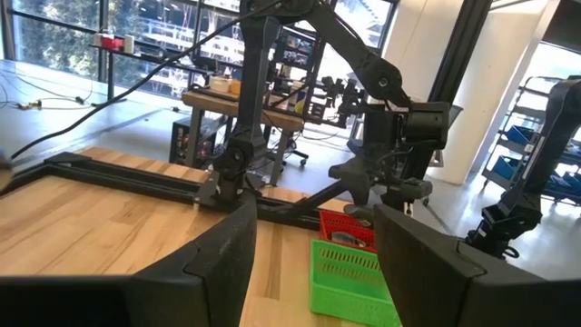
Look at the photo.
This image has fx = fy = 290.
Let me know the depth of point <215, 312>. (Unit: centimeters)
~6.3 cm
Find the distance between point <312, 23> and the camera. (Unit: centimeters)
~48.1 cm
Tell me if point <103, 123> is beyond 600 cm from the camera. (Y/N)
N
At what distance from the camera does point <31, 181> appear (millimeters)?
~559 mm
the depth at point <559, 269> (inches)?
~102.9 in
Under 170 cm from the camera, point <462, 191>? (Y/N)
N
